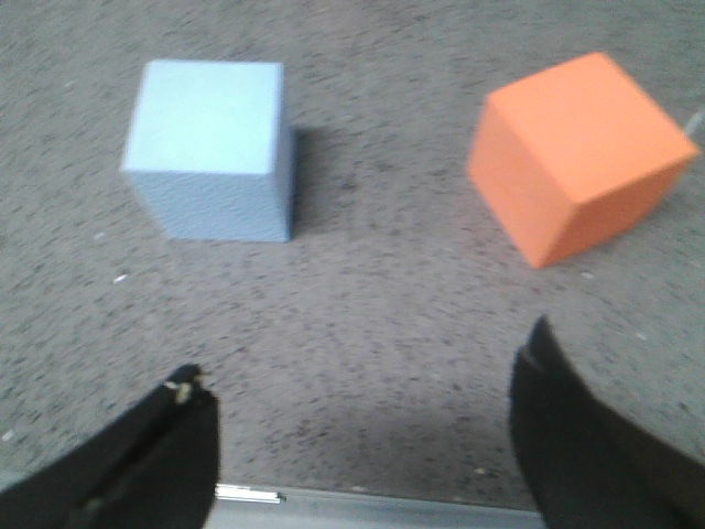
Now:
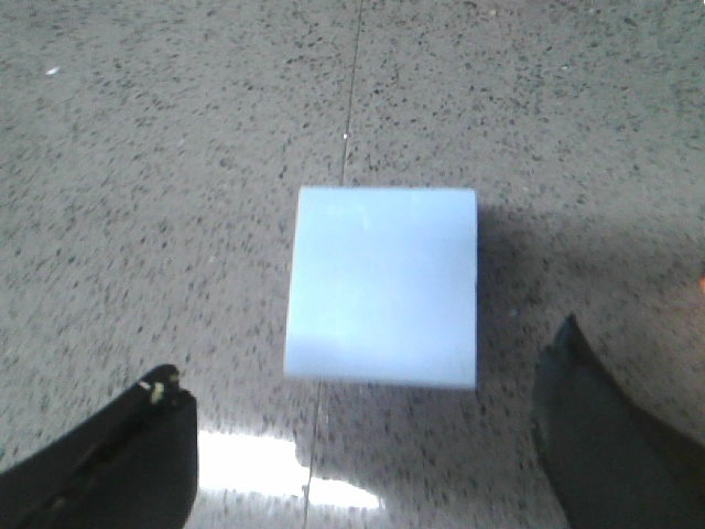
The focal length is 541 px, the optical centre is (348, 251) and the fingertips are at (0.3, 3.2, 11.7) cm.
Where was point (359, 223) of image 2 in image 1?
[191, 84]
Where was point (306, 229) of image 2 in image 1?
[150, 85]
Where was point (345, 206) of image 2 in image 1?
[182, 73]
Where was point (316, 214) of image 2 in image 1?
[159, 77]
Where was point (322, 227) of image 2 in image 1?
[162, 84]
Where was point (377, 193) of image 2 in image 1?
[208, 65]
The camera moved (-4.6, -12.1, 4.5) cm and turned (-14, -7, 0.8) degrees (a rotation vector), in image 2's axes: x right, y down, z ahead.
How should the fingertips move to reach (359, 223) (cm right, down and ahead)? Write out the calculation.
In image 1: (191, 84)
Lens distortion: small
Without the rotation = (191, 84) rotated by (14, 7, -0.8) degrees = (244, -66)
Disparity in y = -66 - 223 = -289 px
Pixels from centre = -66 - 251 = -317 px
Depth = (focal length * move down - pixels from centre * move ahead) / disparity = (541 * (-12.1) - (-317) * 4.5) / (-289) = (-6546.1 - (-1426.5)) / (-289) = -5119.6 / (-289) = 17.7 cm
Right of the camera = (x - centre x) * depth / focal length = (359 - 348) * 17.7 / 541 = 0.4 cm
Down from the camera = (y - centre y) * depth / focal length = (223 - 251) * 17.7 / 541 = -0.9 cm
Offset = (right, down, depth) - fingertips = (0.4, -0.9, 17.7) - (0.3, 3.2, 11.7) = (0.1, -4.1, 6.0) cm
Between the fingers? no
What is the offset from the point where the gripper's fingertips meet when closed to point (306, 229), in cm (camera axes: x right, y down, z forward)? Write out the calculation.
In image 1: (150, 85)
Lens distortion: small
Without the rotation = (150, 85) rotated by (14, 7, -0.8) degrees = (201, -62)
Disparity in y = -62 - 229 = -291 px
Pixels from centre = -62 - 251 = -313 px
Depth = (focal length * move down - pixels from centre * move ahead) / disparity = (541 * (-12.1) - (-313) * 4.5) / (-291) = (-6546.1 - (-1408.5)) / (-291) = -5137.6 / (-291) = 17.7 cm
Right of the camera = (x - centre x) * depth / focal length = (306 - 348) * 17.7 / 541 = -1.4 cm
Down from the camera = (y - centre y) * depth / focal length = (229 - 251) * 17.7 / 541 = -0.7 cm
Offset = (right, down, depth) - fingertips = (-1.4, -0.7, 17.7) - (0.3, 3.2, 11.7) = (-1.7, -3.9, 6.0) cm
Between the fingers? no
